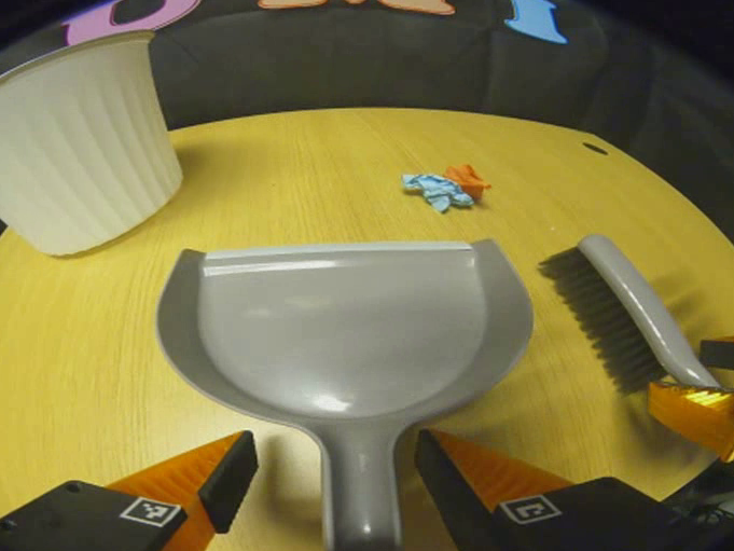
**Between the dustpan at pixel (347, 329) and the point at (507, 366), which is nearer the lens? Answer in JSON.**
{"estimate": "point at (507, 366)"}

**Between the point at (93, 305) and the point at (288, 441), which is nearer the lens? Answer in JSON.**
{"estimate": "point at (288, 441)"}

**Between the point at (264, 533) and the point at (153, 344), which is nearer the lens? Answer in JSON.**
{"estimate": "point at (264, 533)"}

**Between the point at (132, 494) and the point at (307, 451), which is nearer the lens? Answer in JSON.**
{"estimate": "point at (132, 494)"}

